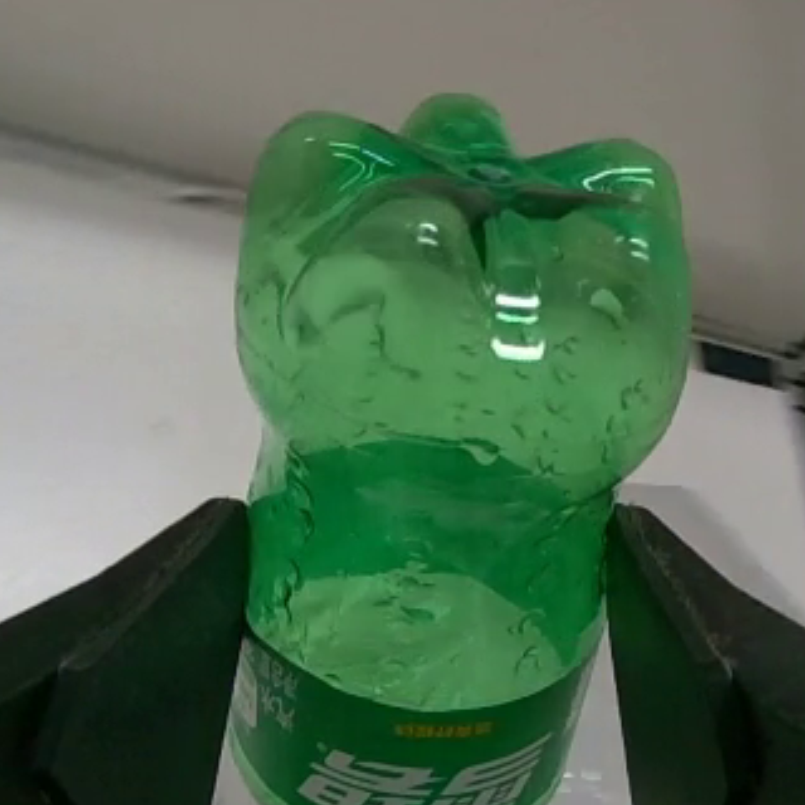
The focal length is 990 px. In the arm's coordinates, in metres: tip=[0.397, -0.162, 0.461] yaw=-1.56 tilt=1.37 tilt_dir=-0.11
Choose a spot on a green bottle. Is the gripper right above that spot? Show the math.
Green bottle: at (461, 310)
Where the gripper would land: (426, 525)
Error right in the picture ≈ -0.021 m (as if seen from straight overhead; perspective puts the point's pixel right of the landing spot)
Error up in the picture ≈ 0.008 m
Picture right, in the arm's axes = (cos(yaw), sin(yaw)) = (cos(-1.56), sin(-1.56)) = (0.011, -1.000)
Picture up, in the arm's axes = (-sin(yaw), cos(yaw)) = (1.000, 0.011)
Move = error right · picture right + error up · picture up = -0.021 · (0.011, -1.000) + 0.008 · (1.000, 0.011) = (0.008, 0.021) m
Target = tip + move = (0.397, -0.162) + (0.008, 0.021) = (0.405, -0.141) m
Length of the move = √(0.008² + 0.021²) = 0.022 m
Lined up (within 0.02 m)? 0.022 ≥ 0.02, so no
